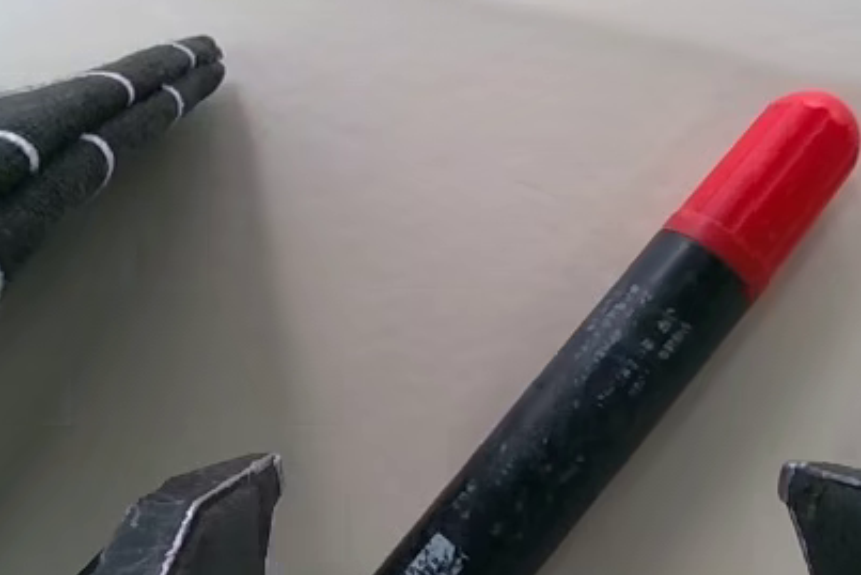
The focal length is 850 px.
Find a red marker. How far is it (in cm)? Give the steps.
Location: (573, 424)
Edge pixels: (520, 399), (613, 474)
Apparent size = sqrt((613 - 520)^2 + (474 - 399)^2) = 119 px
Physical size ≈ 1.7 cm
Depth = focal length * physical size / apparent size = 850 * 1.7 / 119 = 12.1 cm
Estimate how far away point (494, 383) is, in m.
0.13
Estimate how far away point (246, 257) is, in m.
0.14
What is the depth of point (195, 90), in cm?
14.3
